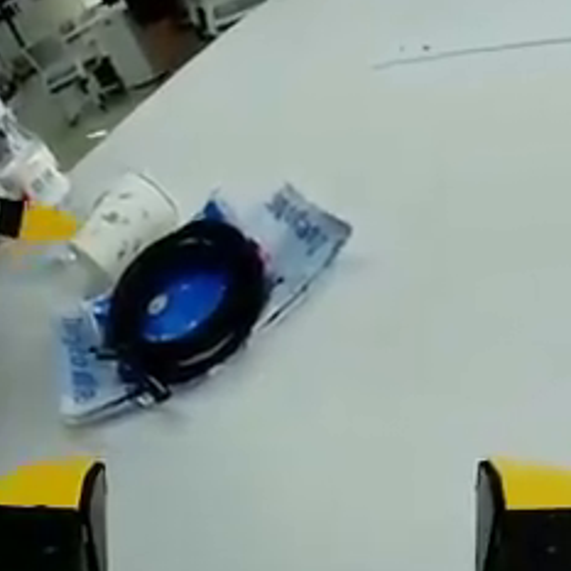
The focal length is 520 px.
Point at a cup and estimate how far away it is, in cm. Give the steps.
Pixel: (126, 219)
Opposite edges: (84, 256), (163, 190)
Size in the image = sqrt((163 - 84)^2 + (256 - 190)^2) = 103 px
True size ≈ 8.4 cm
Depth = focal length * true size / size in the image = 520 * 8.4 / 103 = 42.4 cm
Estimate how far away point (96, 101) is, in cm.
450.2
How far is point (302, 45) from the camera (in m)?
0.745
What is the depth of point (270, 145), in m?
0.508
